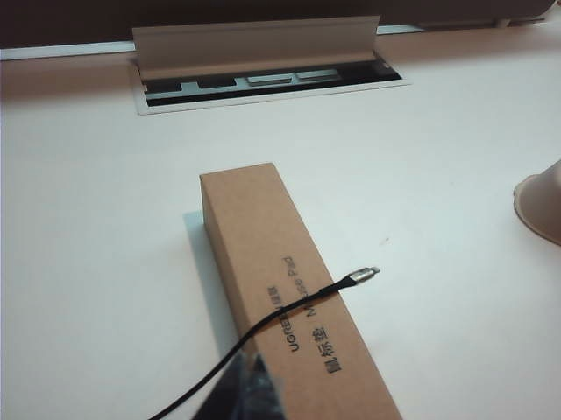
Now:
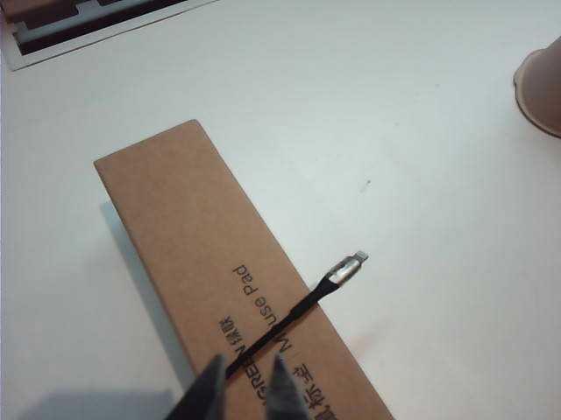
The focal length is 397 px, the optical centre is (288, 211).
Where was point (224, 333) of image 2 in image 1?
[270, 296]
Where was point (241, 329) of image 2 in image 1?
[282, 296]
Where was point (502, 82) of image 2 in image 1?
[504, 191]
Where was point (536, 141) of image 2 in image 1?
[526, 238]
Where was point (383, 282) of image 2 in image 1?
[387, 312]
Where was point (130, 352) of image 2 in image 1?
[185, 317]
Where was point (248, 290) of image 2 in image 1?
[291, 273]
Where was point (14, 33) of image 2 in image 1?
[145, 92]
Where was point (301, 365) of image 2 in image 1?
[321, 328]
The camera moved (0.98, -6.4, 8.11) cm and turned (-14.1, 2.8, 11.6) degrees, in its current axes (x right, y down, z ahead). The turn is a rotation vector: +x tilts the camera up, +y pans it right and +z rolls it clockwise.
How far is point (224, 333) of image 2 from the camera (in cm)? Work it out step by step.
Match in image 1: (270, 296)
Lens distortion: small
Corrected for the turn = (270, 296) rotated by (14.1, -2.8, -11.6) degrees = (259, 202)
Parallax in y = 202 - 333 = -131 px
Pixels from centre = 202 - 211 = -9 px
Depth = (focal length * move down - pixels from centre * move ahead) / parallax = (397 * (-6.4) - (-9) * 8.11) / (-131) = (-2540.8 - (-72.99)) / (-131) = -2467.81 / (-131) = 18.8 cm
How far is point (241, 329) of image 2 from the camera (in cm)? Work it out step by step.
Match in image 1: (282, 296)
Lens distortion: small
Corrected for the turn = (282, 296) rotated by (14.1, -2.8, -11.6) degrees = (270, 199)
Parallax in y = 199 - 329 = -130 px
Pixels from centre = 199 - 211 = -12 px
Depth = (focal length * move down - pixels from centre * move ahead) / parallax = (397 * (-6.4) - (-12) * 8.11) / (-130) = (-2540.8 - (-97.32)) / (-130) = -2443.48 / (-130) = 18.8 cm
